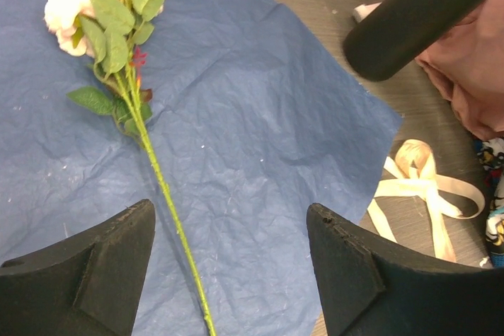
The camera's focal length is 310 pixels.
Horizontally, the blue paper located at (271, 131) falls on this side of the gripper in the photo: right
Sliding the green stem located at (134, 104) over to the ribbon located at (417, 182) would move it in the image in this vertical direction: down.
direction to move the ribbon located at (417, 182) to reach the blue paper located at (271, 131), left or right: left
